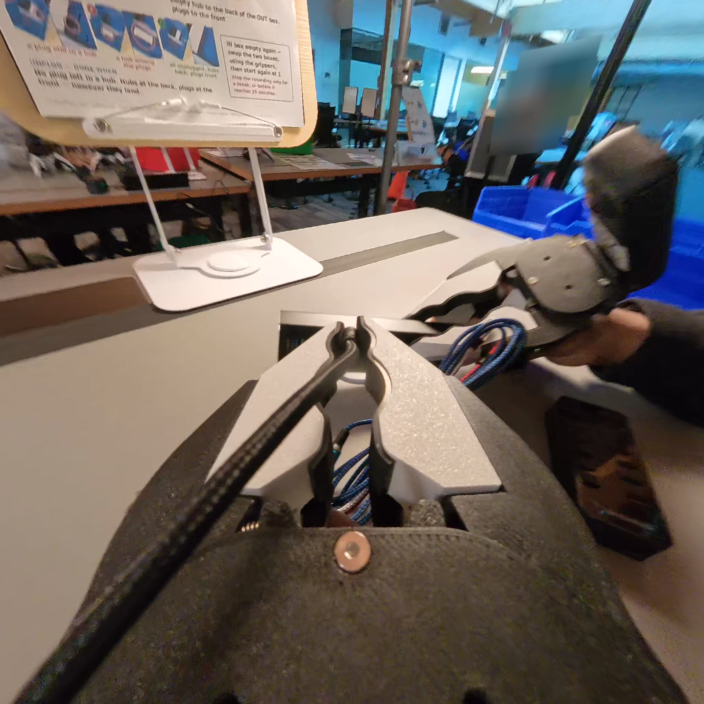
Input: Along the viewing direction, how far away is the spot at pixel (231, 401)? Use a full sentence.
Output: From the viewpoint of this photo, the spot at pixel (231, 401) is 8.7cm away.
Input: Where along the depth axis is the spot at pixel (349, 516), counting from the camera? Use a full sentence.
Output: The range from the camera to the spot at pixel (349, 516) is 17.5cm.
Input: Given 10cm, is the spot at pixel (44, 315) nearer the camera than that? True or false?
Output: false
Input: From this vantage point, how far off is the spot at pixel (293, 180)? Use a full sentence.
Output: Measured from the camera, the spot at pixel (293, 180) is 167.4cm away.
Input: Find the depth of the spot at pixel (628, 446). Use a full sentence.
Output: Along the camera's viewing axis, the spot at pixel (628, 446) is 21.7cm out.
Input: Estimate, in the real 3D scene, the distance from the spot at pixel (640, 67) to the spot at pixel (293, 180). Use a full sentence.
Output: The distance of the spot at pixel (640, 67) from the spot at pixel (293, 180) is about 588.5cm.
